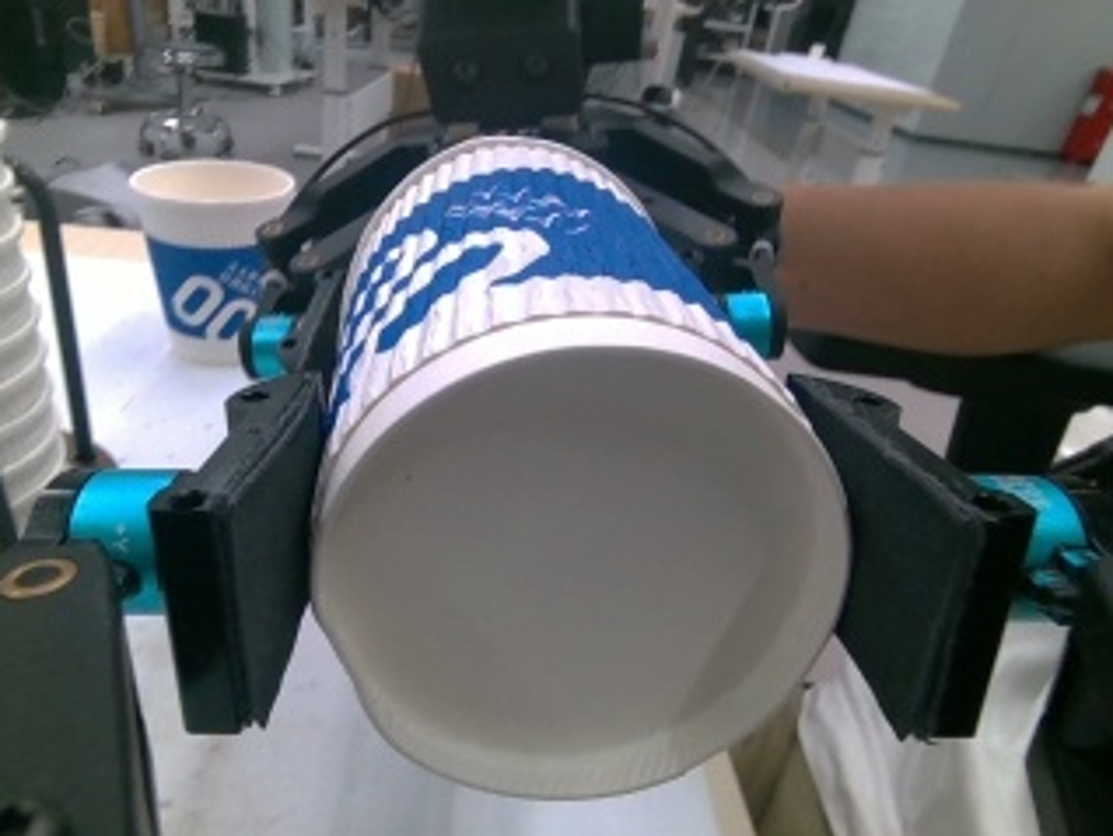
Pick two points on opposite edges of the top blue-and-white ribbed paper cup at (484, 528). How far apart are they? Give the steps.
Physical size ≈ 5.4 cm
Edge pixels: (336, 645), (731, 334)
Apparent size = √((731 - 336)² + (645 - 334)²) = 503 px
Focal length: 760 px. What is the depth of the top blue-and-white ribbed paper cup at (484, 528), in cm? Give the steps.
Depth = focal length × physical size / apparent size = 760 × 5.4 / 503 = 8.2 cm
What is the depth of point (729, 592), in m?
0.08
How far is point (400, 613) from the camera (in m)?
0.08
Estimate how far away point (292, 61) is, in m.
4.36
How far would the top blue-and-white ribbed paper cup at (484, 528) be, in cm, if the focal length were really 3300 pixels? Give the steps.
Depth = focal length × physical size / apparent size = 3300 × 5.4 / 503 = 35.4 cm
